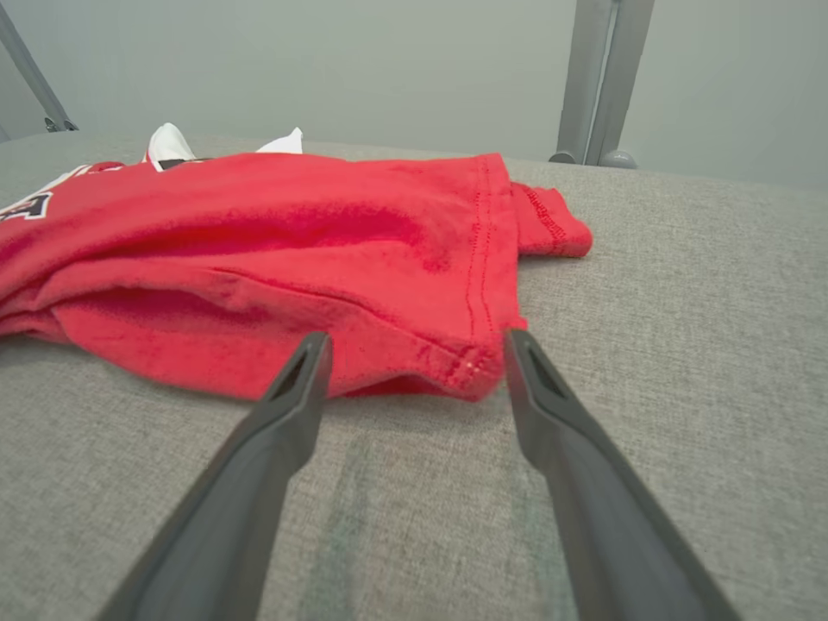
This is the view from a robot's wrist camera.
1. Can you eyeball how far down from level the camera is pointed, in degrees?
45
